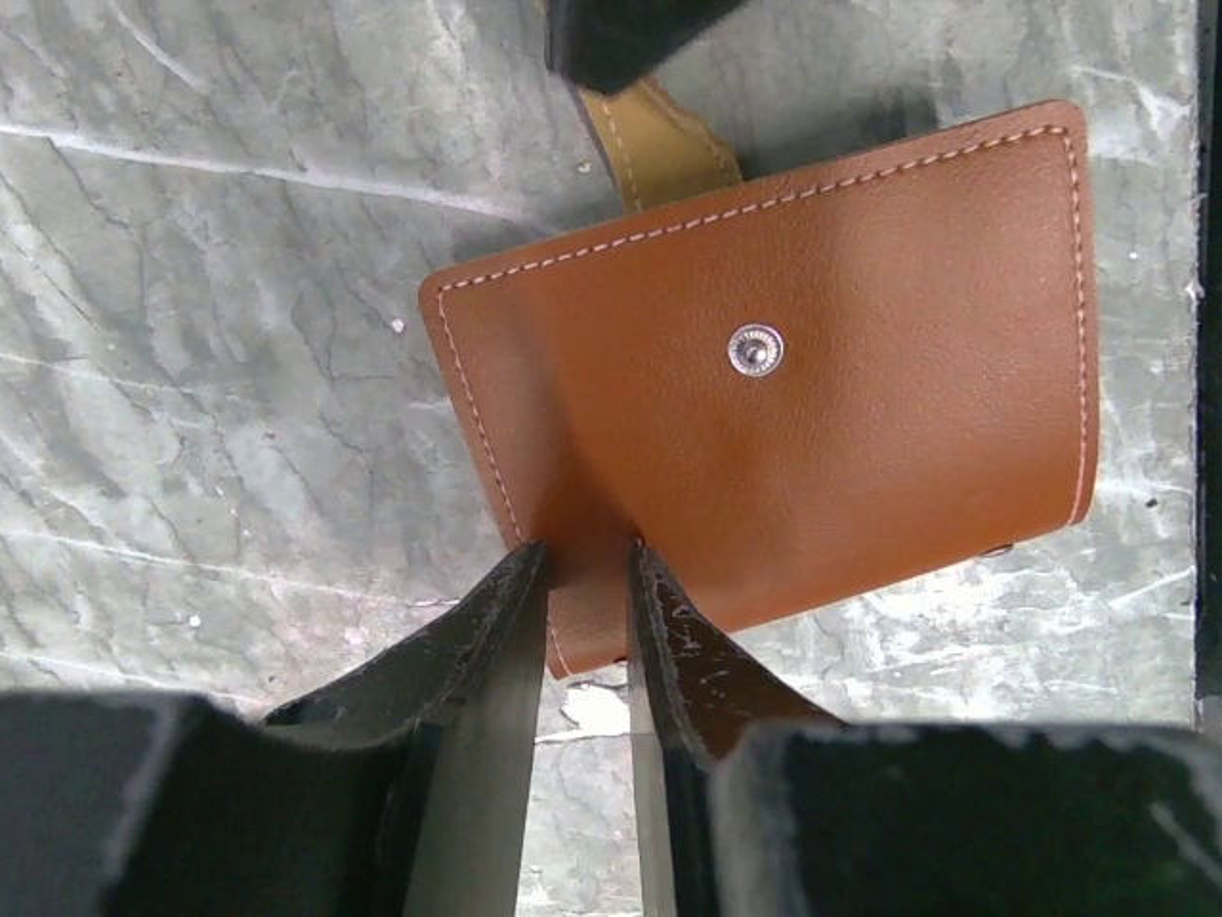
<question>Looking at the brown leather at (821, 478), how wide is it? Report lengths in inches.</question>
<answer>4.1 inches</answer>
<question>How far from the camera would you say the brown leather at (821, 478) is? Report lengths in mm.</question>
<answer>143 millimetres</answer>
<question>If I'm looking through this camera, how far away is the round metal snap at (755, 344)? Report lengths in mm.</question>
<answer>134 millimetres</answer>
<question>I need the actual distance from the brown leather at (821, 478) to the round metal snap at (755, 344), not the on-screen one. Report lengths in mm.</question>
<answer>27 millimetres</answer>
